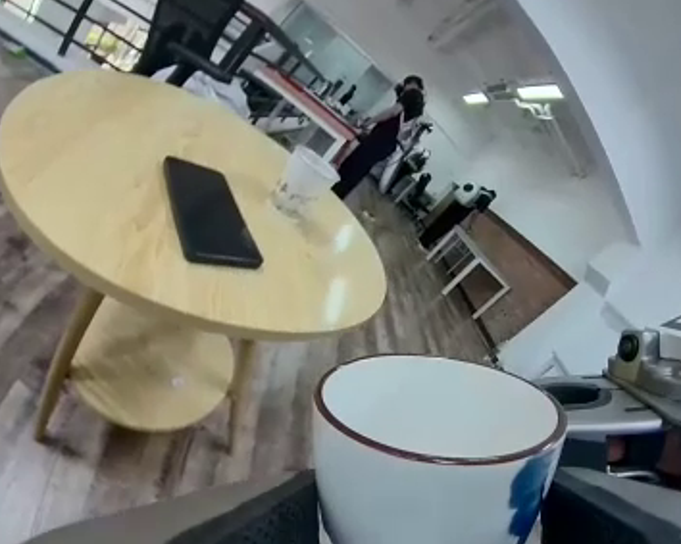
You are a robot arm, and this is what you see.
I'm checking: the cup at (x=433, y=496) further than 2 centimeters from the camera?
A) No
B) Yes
B
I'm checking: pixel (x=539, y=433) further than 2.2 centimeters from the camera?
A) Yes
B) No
A
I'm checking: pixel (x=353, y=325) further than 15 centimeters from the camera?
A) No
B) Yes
B
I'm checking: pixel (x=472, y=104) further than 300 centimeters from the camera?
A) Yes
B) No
A
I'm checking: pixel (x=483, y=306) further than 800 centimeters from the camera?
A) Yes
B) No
B
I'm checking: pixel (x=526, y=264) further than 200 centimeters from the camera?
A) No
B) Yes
B
